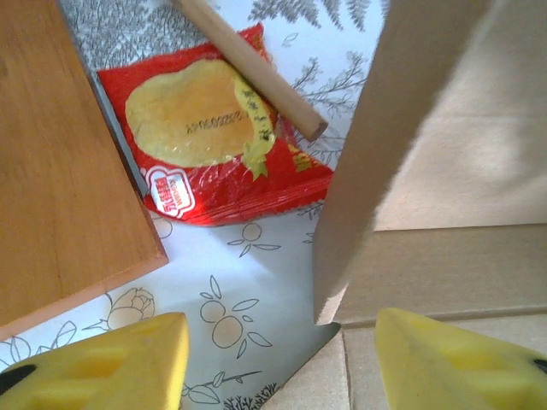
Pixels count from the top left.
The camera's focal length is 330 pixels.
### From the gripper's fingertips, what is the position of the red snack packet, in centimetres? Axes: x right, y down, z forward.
(-2.4, -5.3, 3.5)

